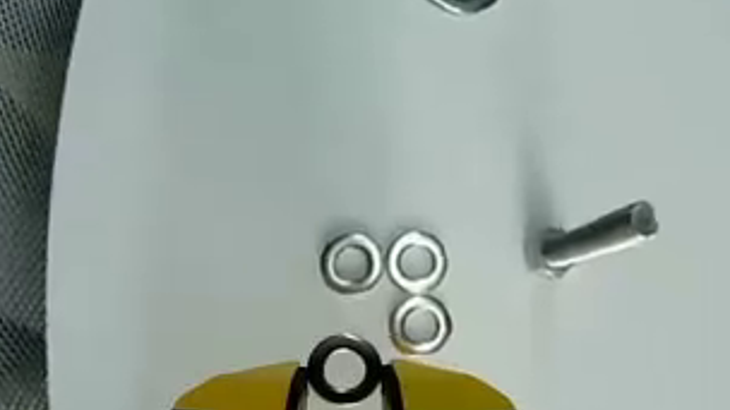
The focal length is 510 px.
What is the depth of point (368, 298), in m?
0.151
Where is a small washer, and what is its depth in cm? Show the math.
Location: (416, 240)
Edges: (416, 231), (416, 293)
Apparent size = 293 - 231 = 62 px
Actual size ≈ 2.0 cm
Distance = focal length · actual size / apparent size = 510 · 2.0 / 62 = 16.5 cm
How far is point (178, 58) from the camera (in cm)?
18.1
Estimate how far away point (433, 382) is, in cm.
8.9
